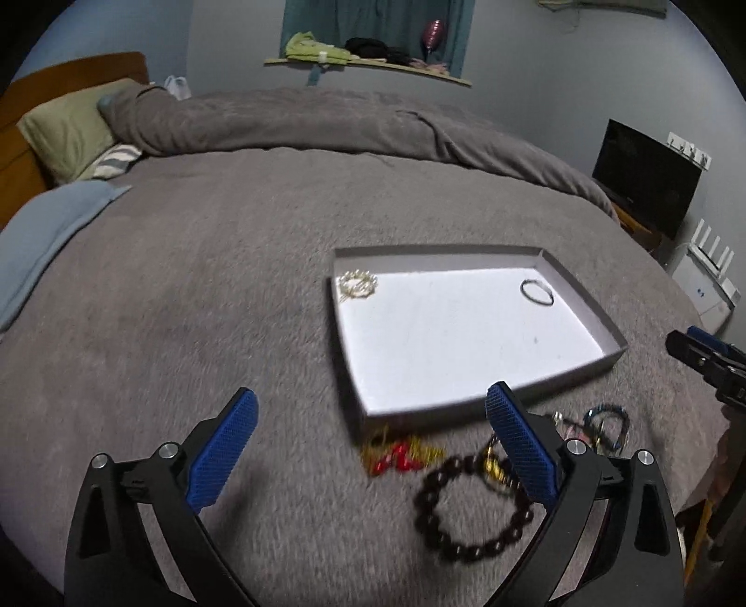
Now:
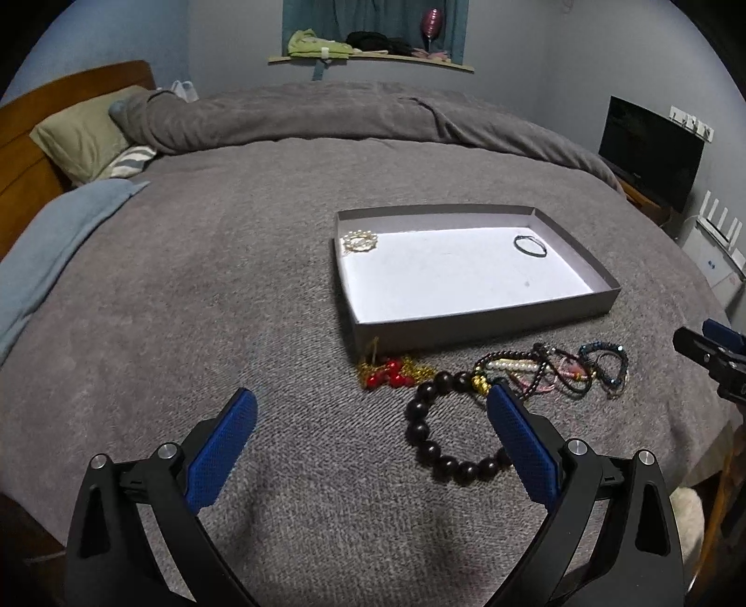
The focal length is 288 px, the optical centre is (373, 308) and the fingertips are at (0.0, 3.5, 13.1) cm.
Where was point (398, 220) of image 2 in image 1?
[399, 260]
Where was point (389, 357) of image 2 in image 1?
[395, 440]
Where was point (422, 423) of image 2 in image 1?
[432, 514]
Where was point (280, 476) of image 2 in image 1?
[286, 569]
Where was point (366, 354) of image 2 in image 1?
[372, 437]
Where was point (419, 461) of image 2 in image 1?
[428, 547]
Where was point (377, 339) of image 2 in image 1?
[386, 427]
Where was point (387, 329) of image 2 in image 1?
[395, 416]
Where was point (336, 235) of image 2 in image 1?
[331, 274]
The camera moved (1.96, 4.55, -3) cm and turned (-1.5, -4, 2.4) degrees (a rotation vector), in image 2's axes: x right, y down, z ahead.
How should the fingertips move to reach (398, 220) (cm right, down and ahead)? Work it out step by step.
Same point in image 1: (399, 260)
Lens distortion: too large to triangulate
Estimated depth ≈ 34.3 cm
Right of the camera ≈ 3.1 cm
Down from the camera ≈ -10.9 cm
From the fingertips = (right, down, depth) - fingertips = (3.1, -10.9, 34.3) - (0.0, 3.5, 13.1) = (3.1, -14.4, 21.2) cm
Between the fingers? no
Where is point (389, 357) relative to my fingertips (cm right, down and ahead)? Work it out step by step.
Same point in image 1: (395, 440)
Lens distortion: too large to triangulate
Estimated depth ≈ 21.1 cm
Right of the camera = (x - centre x) * depth / focal length = (389 - 373) * 21.1 / 288 = 1.2 cm
Down from the camera = (y - centre y) * depth / focal length = (357 - 308) * 21.1 / 288 = 3.6 cm
From the fingertips = (right, down, depth) - fingertips = (1.2, 3.6, 21.1) - (0.0, 3.5, 13.1) = (1.2, 0.1, 8.0) cm
Between the fingers? no
